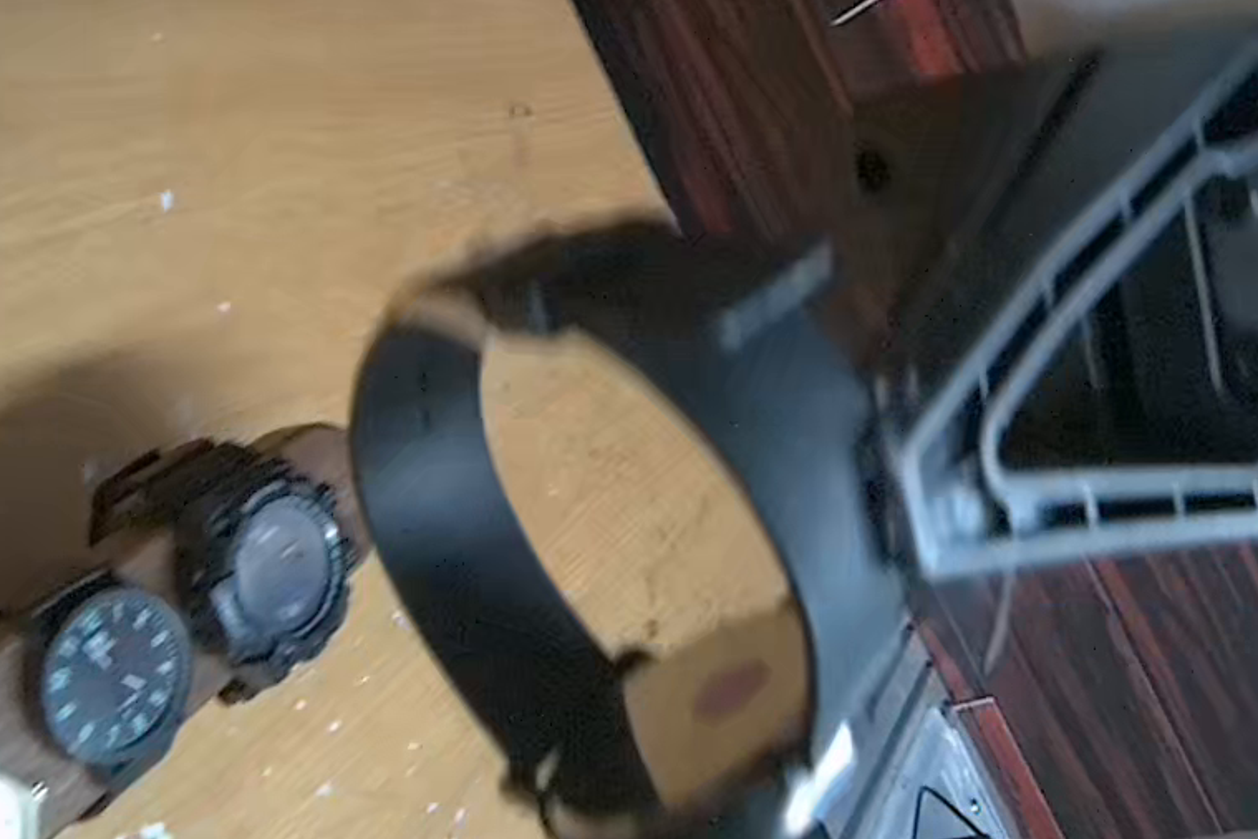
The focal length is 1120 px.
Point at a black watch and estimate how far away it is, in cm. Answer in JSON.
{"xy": [269, 557], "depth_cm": 31.5}
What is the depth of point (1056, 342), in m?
0.14
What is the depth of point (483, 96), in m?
0.65
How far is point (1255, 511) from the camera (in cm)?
14.6
